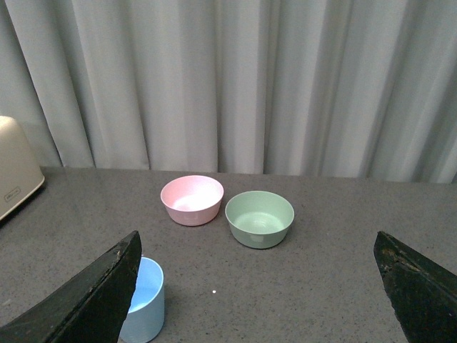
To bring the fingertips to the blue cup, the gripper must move 103 millimeters to the left, 231 millimeters down and 113 millimeters forward.
